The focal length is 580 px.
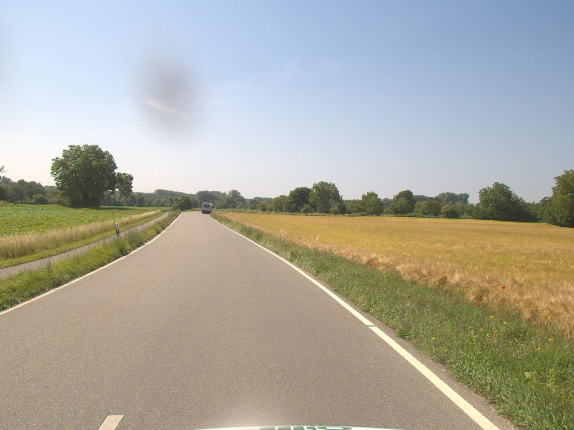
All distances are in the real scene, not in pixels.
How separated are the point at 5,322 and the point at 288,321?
4298 millimetres

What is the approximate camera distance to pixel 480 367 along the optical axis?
5.46 m

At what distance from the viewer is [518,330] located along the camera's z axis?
7388 millimetres

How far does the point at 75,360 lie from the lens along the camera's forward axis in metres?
6.28

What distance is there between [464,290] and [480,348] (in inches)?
201

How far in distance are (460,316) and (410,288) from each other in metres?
2.84

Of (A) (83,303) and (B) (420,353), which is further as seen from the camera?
(A) (83,303)

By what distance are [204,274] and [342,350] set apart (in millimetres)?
8979

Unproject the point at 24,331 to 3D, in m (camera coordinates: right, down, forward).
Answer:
(-3.59, 1.53, 7.85)

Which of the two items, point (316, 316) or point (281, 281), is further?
point (281, 281)

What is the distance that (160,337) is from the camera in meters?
7.45

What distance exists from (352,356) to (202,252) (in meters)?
17.4

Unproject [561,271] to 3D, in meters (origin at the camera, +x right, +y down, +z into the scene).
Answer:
(8.71, 1.72, 18.60)

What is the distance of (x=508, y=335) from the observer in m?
7.10

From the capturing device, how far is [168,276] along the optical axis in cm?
1465

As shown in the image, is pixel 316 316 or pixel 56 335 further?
pixel 316 316

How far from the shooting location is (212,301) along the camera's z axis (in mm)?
10436

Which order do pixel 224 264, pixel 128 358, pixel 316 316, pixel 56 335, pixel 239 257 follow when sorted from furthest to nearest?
pixel 239 257 → pixel 224 264 → pixel 316 316 → pixel 56 335 → pixel 128 358

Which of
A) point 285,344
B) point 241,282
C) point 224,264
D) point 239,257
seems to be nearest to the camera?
point 285,344

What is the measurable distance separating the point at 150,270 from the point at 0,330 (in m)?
8.42

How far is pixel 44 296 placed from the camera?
11.3 meters

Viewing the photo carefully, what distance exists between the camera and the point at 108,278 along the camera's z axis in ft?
47.2

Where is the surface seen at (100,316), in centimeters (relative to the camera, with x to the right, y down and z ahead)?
(-292, 153, 905)
